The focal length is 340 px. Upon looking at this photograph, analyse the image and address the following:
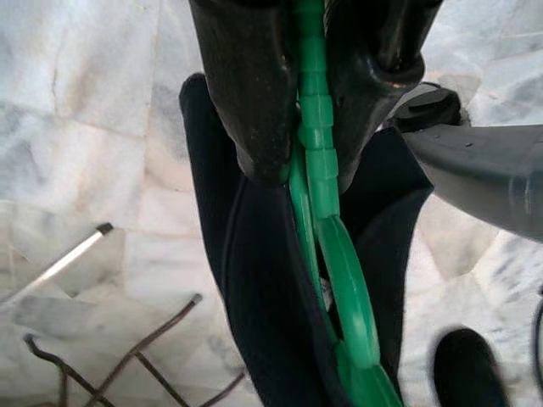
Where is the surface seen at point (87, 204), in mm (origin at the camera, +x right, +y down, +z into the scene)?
(-467, -15, 859)

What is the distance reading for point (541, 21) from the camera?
67.1cm

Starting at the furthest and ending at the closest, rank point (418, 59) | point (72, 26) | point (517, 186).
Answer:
1. point (72, 26)
2. point (517, 186)
3. point (418, 59)

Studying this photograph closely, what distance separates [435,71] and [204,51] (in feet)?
2.542

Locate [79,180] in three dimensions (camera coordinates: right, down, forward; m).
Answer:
(-0.469, -0.075, 0.823)

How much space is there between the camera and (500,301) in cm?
104.3

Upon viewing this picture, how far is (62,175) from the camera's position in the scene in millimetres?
816

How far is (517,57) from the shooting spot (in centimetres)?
69.6

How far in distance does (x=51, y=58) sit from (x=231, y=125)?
811 millimetres

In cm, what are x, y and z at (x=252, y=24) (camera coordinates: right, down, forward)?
(-0.3, -3.3, 6.0)

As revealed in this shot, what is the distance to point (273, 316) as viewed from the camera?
0.346 ft

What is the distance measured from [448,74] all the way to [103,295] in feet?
3.545

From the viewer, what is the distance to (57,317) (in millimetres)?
1055

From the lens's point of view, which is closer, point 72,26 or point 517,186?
point 517,186

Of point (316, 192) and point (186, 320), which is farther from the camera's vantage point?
point (186, 320)

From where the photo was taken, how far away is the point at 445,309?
1.054 m

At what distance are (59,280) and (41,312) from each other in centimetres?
16.2

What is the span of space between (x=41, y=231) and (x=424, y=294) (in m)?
1.108

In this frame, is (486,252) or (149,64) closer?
(149,64)

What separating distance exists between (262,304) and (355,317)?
4.2 centimetres

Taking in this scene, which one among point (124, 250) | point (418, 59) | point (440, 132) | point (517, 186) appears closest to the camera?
point (418, 59)

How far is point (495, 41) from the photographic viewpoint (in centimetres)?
68.3

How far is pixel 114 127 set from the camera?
0.759 meters
